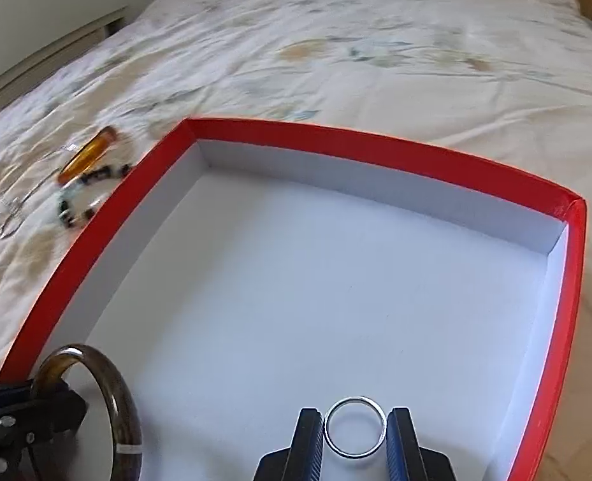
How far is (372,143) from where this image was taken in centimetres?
16.7

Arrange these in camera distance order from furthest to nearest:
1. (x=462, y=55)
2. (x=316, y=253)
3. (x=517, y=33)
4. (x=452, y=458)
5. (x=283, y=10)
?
(x=283, y=10) > (x=517, y=33) > (x=462, y=55) > (x=316, y=253) > (x=452, y=458)

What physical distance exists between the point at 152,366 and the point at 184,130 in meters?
0.135

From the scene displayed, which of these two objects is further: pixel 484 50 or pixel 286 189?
pixel 484 50

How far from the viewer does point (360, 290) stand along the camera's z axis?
0.520 feet

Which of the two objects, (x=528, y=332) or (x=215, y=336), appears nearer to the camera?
(x=528, y=332)

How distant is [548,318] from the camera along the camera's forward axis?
0.116 m

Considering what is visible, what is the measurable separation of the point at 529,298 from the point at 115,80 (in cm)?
56.6

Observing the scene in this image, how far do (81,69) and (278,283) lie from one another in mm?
1009

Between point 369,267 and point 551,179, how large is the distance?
11.9cm

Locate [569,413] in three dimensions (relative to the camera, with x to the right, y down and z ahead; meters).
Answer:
(0.092, 0.055, 0.100)

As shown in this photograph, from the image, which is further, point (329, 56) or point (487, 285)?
point (329, 56)

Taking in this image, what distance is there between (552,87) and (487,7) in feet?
2.020

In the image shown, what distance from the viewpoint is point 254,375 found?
5.59 inches

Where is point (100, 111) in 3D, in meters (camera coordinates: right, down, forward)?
(-0.254, -0.176, 0.446)

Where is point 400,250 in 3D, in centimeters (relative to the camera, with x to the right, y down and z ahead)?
(4.5, 0.4, 16.7)

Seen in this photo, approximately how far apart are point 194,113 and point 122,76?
27.1 cm

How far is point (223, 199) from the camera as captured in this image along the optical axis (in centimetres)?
21.9

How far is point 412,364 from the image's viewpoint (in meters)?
0.132

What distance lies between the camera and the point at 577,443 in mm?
91

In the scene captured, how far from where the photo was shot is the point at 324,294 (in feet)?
0.528

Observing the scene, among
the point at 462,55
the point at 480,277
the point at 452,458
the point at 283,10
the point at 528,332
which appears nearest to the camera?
the point at 452,458

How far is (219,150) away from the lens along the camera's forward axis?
0.224 m
